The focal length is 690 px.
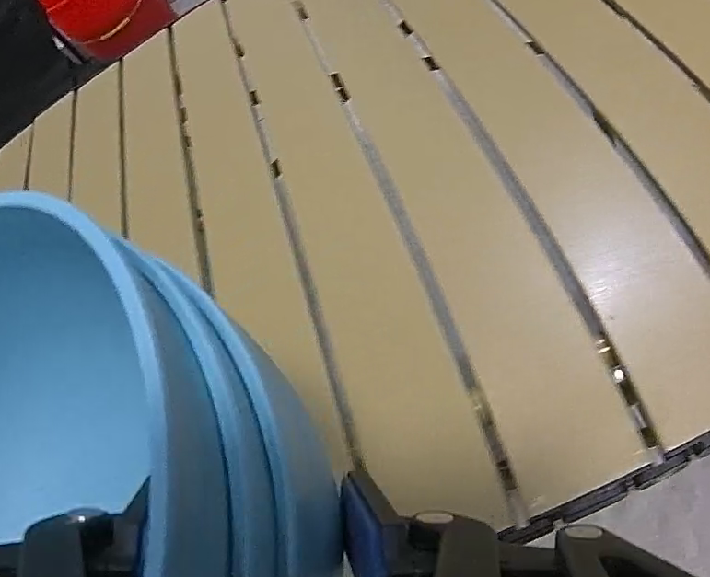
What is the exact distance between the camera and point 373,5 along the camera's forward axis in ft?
1.370

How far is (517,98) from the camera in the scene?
322 millimetres

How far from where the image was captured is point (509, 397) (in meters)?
0.246

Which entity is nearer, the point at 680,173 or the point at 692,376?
the point at 692,376

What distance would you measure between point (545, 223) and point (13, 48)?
1.049 m

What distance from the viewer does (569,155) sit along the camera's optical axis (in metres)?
0.290

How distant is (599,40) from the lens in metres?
0.318

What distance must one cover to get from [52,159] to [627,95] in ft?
1.382

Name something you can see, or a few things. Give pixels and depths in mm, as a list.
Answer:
- counter (533, 121): 310 mm

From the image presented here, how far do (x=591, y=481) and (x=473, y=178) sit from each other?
0.148 m

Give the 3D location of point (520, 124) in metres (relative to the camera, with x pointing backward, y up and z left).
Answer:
(-0.312, 0.077, -0.079)

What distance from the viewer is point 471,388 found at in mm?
257

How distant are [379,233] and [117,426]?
181mm

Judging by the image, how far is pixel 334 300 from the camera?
30.4cm

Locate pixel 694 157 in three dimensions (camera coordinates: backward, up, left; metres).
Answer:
(-0.262, 0.056, -0.145)

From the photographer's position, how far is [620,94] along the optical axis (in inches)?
11.66

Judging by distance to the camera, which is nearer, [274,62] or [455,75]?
[455,75]

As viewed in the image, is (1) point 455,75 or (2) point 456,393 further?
(1) point 455,75
